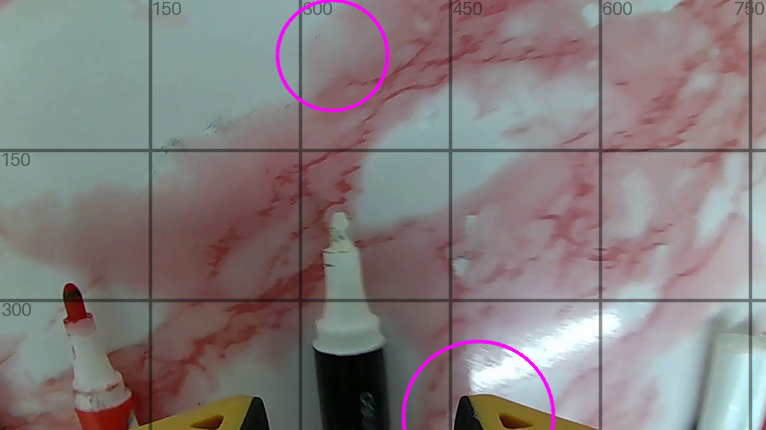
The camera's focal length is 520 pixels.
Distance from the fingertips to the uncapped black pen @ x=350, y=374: 0.3 in.
